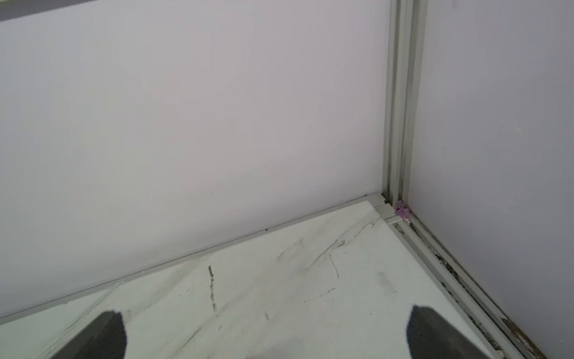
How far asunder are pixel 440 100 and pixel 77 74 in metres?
0.455

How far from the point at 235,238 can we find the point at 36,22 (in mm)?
389

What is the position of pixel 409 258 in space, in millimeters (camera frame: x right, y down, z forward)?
(165, 99, 445)

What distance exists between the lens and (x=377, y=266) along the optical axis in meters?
0.442

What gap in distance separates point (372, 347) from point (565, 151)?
26.1 cm

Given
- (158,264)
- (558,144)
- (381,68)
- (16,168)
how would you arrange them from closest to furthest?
(558,144)
(16,168)
(381,68)
(158,264)

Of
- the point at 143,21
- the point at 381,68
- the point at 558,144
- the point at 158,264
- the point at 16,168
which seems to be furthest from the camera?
the point at 158,264

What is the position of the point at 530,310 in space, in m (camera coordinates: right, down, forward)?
(0.273, 0.136, 0.385)

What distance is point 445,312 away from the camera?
386 millimetres

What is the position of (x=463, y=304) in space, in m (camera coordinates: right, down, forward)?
(0.215, 0.141, 0.411)

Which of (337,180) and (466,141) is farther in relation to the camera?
(337,180)

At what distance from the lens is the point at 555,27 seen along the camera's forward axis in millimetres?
263

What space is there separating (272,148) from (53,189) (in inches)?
11.97

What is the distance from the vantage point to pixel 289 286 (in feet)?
1.415

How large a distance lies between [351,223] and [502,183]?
20.5 cm

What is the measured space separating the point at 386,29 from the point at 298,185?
25.6cm

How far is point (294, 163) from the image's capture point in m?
0.490

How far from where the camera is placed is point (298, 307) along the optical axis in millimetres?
409

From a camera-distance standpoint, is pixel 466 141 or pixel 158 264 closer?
pixel 466 141

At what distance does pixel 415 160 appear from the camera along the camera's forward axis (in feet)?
1.657

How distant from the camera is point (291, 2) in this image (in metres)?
0.366

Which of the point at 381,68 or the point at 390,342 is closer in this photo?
the point at 390,342

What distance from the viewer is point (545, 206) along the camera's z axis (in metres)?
0.326
